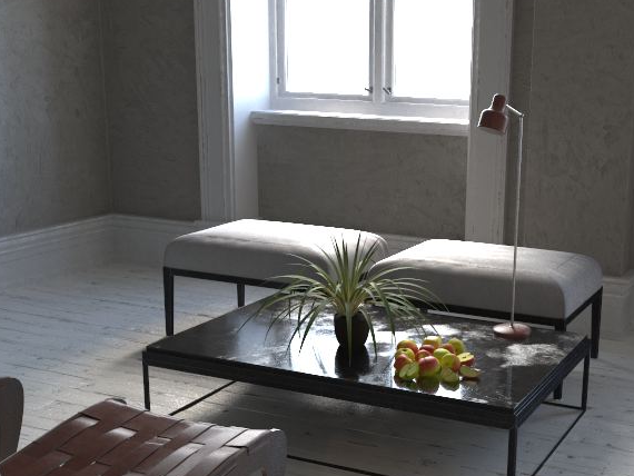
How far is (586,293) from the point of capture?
3785 millimetres

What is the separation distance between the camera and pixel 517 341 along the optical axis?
11.0 ft

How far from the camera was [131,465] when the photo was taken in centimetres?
228

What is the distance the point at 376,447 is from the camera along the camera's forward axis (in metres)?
3.20

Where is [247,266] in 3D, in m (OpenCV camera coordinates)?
(-0.29, 0.12, 4.18)

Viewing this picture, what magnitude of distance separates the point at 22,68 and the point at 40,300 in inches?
47.1

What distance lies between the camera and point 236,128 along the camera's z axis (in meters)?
5.44

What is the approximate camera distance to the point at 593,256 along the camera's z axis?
14.3ft

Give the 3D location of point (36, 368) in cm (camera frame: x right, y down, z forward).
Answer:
(-111, 53, 404)

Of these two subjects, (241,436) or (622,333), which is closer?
(241,436)

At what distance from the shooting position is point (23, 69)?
208 inches

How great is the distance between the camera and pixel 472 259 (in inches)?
150

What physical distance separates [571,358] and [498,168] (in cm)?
165

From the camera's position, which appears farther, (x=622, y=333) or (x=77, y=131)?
(x=77, y=131)

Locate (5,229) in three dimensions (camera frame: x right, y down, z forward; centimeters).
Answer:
(-158, -4, 525)

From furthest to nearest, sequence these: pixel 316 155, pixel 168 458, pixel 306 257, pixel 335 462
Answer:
1. pixel 316 155
2. pixel 306 257
3. pixel 335 462
4. pixel 168 458

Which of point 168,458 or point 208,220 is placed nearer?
point 168,458

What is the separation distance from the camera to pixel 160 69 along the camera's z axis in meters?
5.59

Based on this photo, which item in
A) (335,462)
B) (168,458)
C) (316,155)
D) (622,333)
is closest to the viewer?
(168,458)

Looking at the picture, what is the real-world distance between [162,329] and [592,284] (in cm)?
195

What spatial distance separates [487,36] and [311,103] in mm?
1289

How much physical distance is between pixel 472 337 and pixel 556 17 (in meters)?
1.64

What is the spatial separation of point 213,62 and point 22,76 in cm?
96
